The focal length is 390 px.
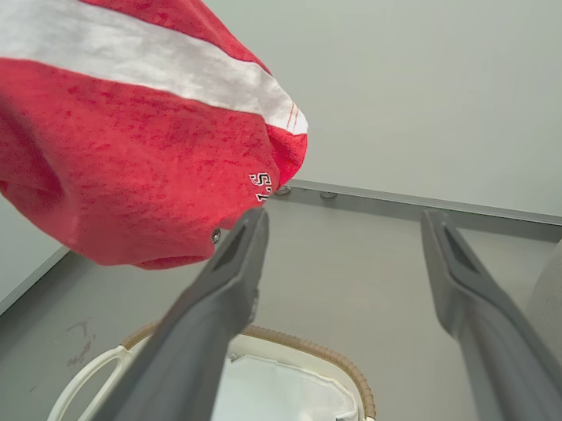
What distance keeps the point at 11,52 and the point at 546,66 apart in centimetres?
59.4

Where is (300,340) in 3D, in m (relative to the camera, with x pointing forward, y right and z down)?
(0.430, 0.023, 0.143)

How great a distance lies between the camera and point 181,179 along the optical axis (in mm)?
186

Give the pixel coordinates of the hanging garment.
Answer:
[88, 127]

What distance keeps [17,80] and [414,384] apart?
0.546 metres

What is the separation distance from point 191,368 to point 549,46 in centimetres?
60.2

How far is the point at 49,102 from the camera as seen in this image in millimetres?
152

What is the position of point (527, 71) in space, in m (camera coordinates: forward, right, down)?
(0.495, 0.352, -0.198)

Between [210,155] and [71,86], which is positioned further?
[210,155]

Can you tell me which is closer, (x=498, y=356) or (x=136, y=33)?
(x=498, y=356)

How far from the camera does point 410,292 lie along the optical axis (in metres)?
0.629

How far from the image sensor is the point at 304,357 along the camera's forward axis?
17.08 inches

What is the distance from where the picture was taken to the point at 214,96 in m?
0.192

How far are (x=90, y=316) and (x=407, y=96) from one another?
63.7 centimetres

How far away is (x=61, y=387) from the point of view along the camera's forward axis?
1.957ft

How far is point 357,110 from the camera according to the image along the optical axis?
25.01 inches

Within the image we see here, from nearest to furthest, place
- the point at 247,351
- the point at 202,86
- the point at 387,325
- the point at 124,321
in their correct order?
the point at 202,86 < the point at 247,351 < the point at 387,325 < the point at 124,321

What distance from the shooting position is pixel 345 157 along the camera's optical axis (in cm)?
70.2
